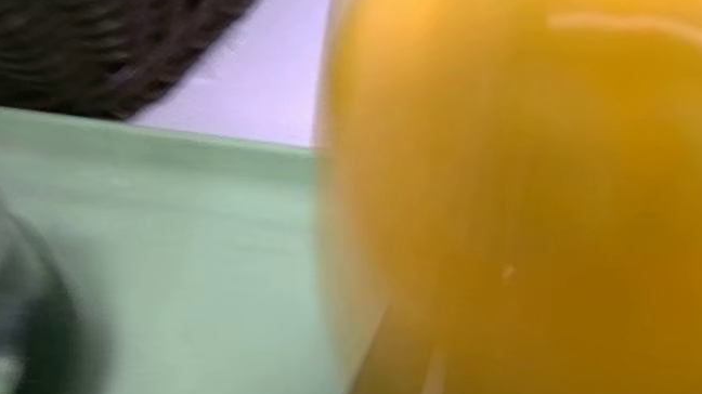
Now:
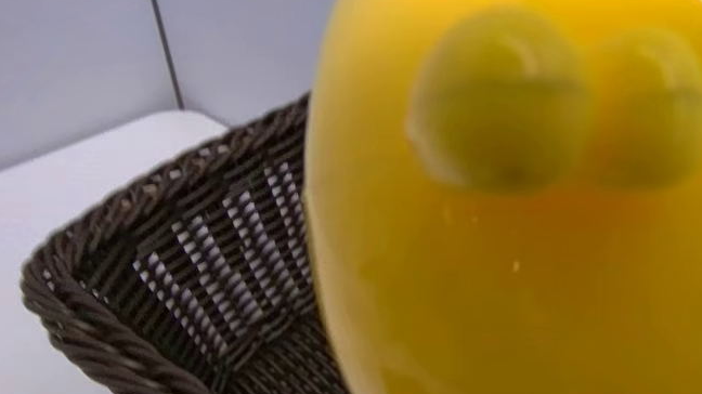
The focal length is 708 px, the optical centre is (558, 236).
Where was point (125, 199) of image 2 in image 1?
out of view
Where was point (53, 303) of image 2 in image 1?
out of view
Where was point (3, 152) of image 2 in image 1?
out of view
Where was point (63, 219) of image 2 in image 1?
out of view
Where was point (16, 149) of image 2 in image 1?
out of view
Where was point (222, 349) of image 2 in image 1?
out of view
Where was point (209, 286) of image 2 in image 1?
out of view
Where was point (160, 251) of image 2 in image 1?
out of view
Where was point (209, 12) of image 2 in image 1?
out of view
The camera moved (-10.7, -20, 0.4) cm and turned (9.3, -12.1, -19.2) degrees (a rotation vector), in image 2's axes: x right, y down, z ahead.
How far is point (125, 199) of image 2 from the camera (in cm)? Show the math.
In image 1: out of view, so can't triangulate
Depth by eye ≈ 28.1 cm
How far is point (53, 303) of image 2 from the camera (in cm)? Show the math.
In image 1: out of view, so can't triangulate
Depth by eye ≈ 23.4 cm
